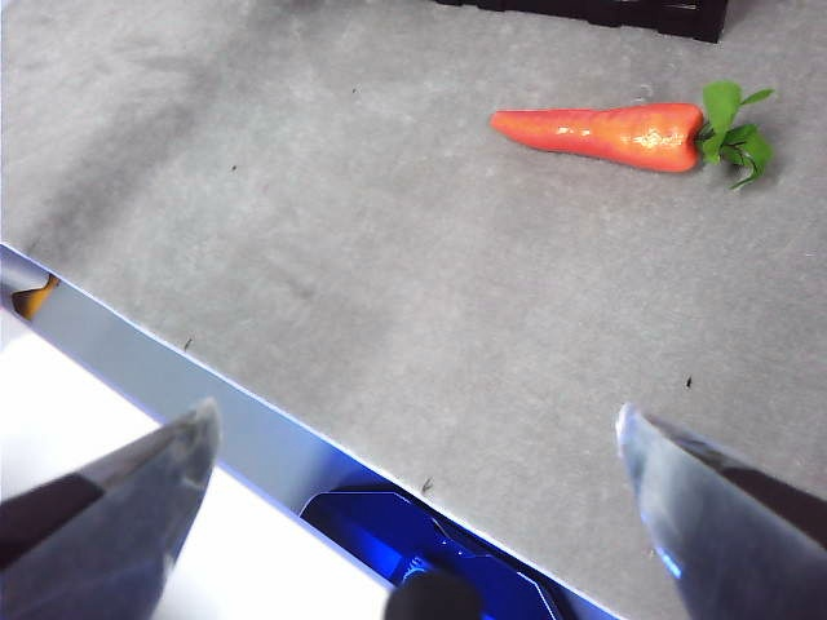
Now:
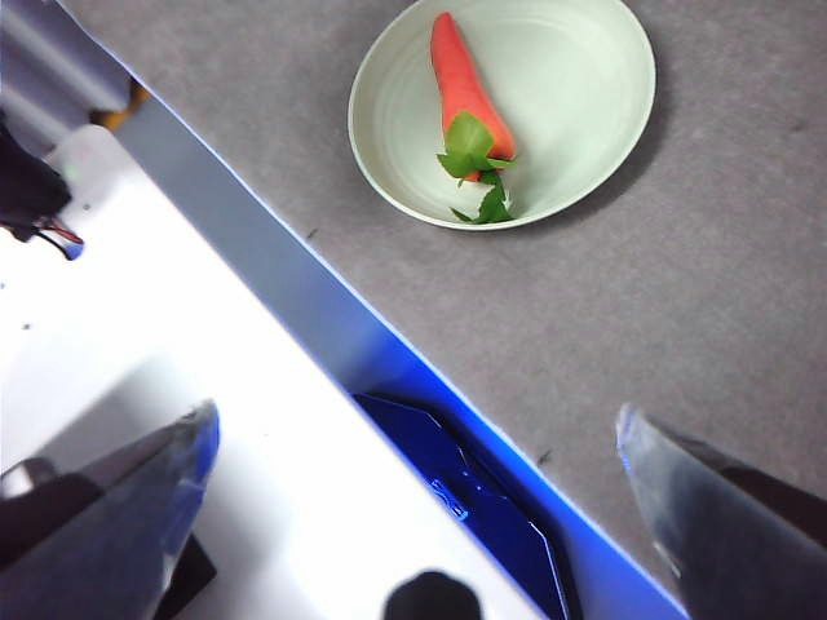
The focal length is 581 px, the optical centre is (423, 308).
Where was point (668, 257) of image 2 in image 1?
[486, 280]
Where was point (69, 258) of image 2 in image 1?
out of view
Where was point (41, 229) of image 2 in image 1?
out of view
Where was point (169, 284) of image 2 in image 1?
[67, 426]
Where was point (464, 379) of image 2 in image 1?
[342, 433]
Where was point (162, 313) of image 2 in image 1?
[64, 454]
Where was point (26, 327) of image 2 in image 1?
out of view
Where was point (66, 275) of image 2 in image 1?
out of view
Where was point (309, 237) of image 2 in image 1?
[186, 347]
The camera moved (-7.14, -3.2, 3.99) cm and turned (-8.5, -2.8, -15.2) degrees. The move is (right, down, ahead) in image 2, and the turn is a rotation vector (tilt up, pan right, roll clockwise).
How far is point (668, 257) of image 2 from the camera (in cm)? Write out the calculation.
Same point in image 1: (486, 280)
Lens distortion: small
Corrected for the turn = (486, 280) rotated by (8.5, 2.8, 15.2) degrees = (533, 215)
Parallax in x = 533 - 668 = -135 px
Pixels from centre = 533 - 423 = 110 px
Depth = (focal length * move right - pixels from centre * move ahead) / parallax = (581 * (-7.14) - 110 * 3.99) / (-135) = (-4148.34 - 438.9) / (-135) = -4587.24 / (-135) = 34.0 cm
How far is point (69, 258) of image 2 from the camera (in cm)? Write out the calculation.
Same point in image 1: out of view, so can't triangulate
Depth: about 45.4 cm
